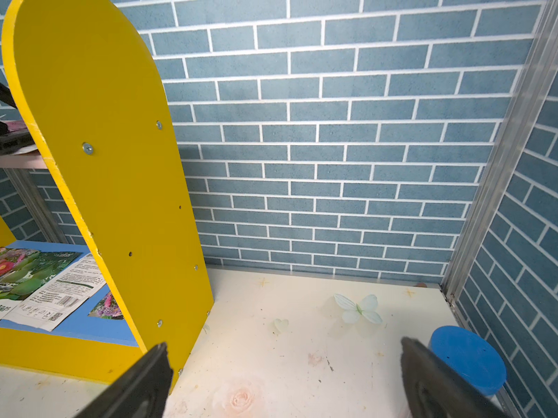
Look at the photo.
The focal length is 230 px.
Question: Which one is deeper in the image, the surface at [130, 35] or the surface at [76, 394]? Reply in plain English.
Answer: I'd go with the surface at [76, 394].

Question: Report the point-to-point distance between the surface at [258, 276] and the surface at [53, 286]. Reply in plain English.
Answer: Looks like 0.437 m.

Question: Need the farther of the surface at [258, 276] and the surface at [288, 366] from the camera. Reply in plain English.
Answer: I think the surface at [258, 276].

